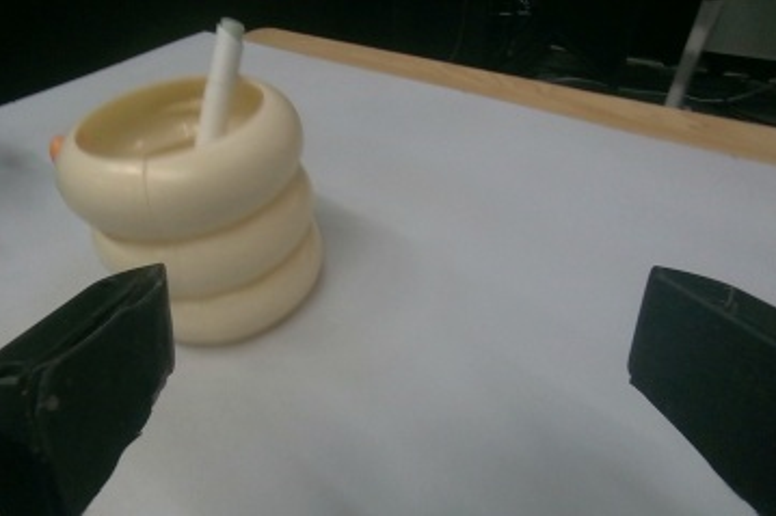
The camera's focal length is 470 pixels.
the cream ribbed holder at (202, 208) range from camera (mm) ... 171
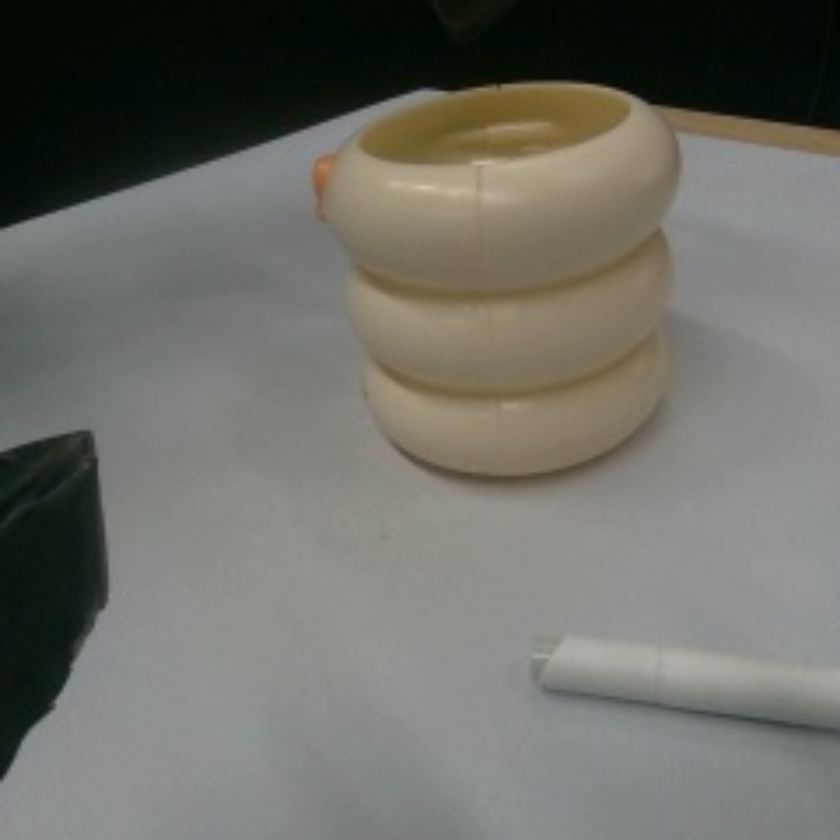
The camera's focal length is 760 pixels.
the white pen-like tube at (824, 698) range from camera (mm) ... 157
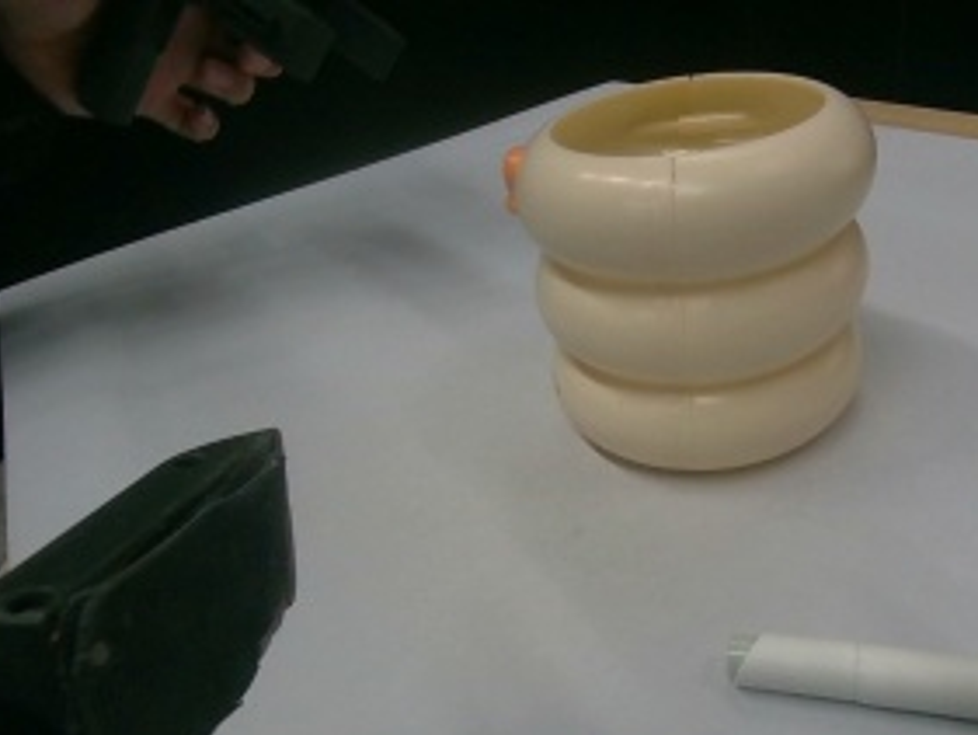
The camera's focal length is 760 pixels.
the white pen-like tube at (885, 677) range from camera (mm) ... 163
